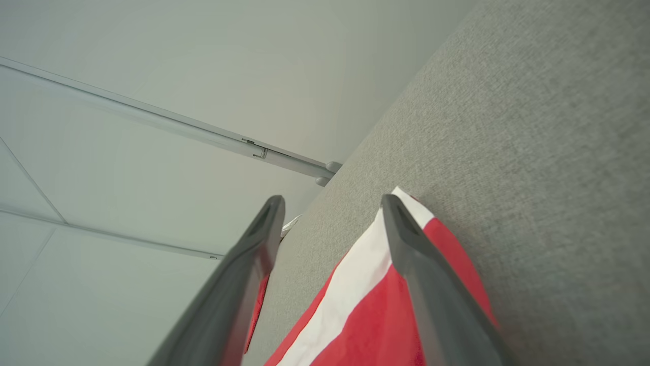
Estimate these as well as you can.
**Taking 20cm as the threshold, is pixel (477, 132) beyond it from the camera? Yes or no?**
No

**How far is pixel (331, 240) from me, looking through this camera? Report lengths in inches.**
11.0in

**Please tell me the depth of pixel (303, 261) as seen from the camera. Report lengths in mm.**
337mm

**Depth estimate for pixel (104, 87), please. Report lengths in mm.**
539mm

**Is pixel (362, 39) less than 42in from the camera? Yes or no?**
Yes

